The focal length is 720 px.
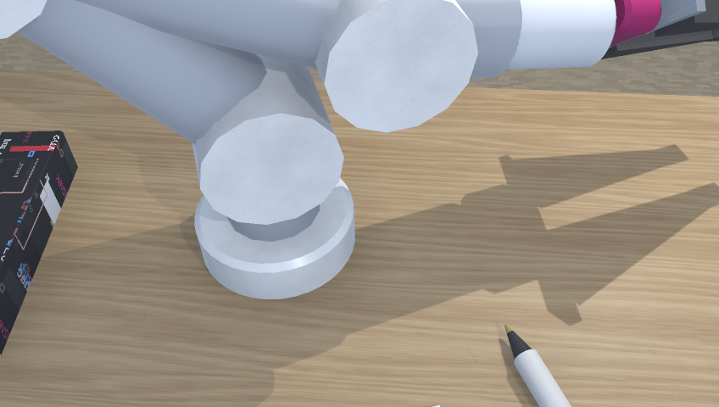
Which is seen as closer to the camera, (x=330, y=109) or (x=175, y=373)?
(x=175, y=373)

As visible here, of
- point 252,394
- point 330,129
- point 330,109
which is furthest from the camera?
point 330,109

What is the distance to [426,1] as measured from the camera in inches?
13.15

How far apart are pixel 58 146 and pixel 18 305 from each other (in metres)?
0.125

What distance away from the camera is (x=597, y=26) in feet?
1.324

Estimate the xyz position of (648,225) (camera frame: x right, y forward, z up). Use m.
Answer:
(0.199, 0.496, -0.016)

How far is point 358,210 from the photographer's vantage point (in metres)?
0.515

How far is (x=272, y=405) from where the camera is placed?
1.345ft

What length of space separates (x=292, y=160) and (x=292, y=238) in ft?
0.250

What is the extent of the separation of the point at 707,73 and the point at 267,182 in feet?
5.648

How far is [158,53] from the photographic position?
1.122 feet

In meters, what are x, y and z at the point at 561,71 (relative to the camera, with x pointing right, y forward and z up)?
(0.518, 1.838, 0.338)

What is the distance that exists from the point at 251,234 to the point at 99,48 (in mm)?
158

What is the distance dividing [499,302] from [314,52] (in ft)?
0.664

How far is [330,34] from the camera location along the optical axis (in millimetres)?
343

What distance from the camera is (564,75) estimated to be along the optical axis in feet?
5.994

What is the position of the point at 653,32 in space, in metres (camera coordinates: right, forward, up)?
(0.192, 0.468, 0.111)

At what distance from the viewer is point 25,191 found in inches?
19.13

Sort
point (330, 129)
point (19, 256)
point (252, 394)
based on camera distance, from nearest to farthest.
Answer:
point (330, 129)
point (252, 394)
point (19, 256)

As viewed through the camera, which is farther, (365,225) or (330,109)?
(330,109)

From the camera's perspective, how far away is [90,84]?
0.635 m

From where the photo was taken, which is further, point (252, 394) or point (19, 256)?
point (19, 256)

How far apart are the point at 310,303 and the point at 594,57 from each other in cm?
22.9
